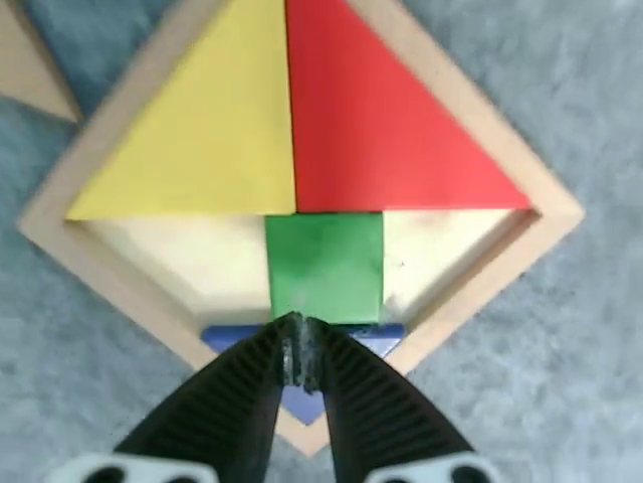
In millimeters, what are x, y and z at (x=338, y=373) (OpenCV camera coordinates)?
(1, 30, 102)

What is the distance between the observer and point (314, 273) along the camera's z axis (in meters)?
0.141

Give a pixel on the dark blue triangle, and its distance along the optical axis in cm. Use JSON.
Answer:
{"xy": [387, 341], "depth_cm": 14.5}

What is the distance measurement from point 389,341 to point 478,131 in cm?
6.9

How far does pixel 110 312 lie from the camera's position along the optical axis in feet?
0.505

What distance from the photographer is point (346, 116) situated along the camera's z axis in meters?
0.123

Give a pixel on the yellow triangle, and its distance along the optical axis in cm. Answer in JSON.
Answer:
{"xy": [202, 132], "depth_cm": 12.7}

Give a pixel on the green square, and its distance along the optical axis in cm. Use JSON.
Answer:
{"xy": [324, 266], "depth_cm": 14.0}

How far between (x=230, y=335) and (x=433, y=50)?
0.344 ft

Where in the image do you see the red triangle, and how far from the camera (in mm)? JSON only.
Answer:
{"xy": [382, 121], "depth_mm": 124}

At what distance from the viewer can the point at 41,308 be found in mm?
153

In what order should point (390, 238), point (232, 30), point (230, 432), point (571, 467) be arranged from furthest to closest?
point (571, 467) → point (390, 238) → point (232, 30) → point (230, 432)

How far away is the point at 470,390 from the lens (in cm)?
15.9

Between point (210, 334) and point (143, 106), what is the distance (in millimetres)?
73

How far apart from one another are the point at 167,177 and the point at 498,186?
0.312ft

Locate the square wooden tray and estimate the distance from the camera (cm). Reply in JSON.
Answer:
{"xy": [563, 215], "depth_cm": 13.2}

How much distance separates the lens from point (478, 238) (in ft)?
0.457

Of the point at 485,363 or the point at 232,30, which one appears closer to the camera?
the point at 232,30

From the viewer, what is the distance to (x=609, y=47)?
0.126 metres

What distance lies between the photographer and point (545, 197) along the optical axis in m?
0.131

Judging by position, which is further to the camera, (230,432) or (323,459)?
(323,459)

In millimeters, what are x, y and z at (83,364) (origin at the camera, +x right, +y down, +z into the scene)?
(-88, 43, 160)
